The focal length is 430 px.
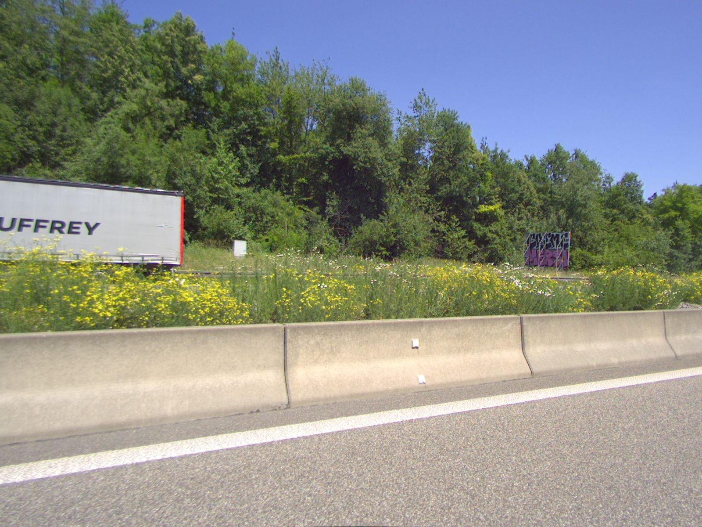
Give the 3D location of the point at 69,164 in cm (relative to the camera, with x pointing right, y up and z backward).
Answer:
(-1773, 601, -2767)

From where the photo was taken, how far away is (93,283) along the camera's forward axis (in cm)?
463

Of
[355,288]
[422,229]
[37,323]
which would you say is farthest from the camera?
[422,229]

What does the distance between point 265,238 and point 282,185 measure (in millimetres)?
8754

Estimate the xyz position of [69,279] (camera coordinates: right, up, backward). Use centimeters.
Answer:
(-280, -15, -436)

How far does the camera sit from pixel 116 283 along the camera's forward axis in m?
4.74

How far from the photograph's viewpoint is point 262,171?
38360 millimetres

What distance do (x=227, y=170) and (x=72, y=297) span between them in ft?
95.9

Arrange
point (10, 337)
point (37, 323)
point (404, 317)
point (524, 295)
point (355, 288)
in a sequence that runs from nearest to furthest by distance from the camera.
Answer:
point (10, 337), point (37, 323), point (404, 317), point (355, 288), point (524, 295)

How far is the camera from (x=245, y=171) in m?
36.6

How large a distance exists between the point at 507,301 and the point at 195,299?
4.49 meters

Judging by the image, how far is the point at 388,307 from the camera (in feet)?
19.1

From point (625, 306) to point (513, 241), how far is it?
43664 mm

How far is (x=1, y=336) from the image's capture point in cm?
366

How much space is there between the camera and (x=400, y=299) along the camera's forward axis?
19.3 ft

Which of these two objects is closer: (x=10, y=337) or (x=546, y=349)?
(x=10, y=337)

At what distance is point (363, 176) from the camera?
38.8 metres

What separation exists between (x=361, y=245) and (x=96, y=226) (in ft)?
64.4

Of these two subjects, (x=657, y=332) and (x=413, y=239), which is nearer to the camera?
(x=657, y=332)

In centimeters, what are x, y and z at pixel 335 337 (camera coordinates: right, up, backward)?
(-17, -81, -491)

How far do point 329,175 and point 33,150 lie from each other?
929 inches

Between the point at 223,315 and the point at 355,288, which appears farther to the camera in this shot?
the point at 355,288

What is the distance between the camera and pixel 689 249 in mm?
61009
